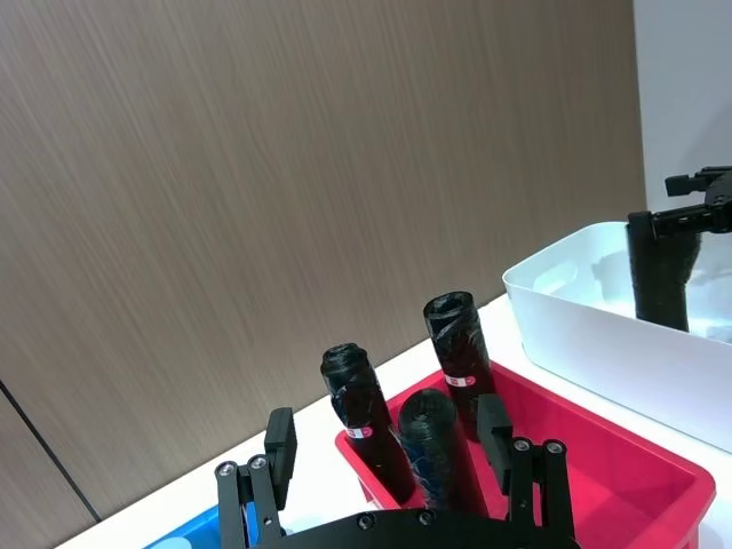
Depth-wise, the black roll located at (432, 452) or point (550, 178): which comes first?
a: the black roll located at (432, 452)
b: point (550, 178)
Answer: a
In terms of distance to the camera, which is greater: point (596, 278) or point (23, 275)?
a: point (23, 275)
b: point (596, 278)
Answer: b
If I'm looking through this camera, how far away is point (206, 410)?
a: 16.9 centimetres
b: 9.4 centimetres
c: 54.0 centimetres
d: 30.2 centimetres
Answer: c
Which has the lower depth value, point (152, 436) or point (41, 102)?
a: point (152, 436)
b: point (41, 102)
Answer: b
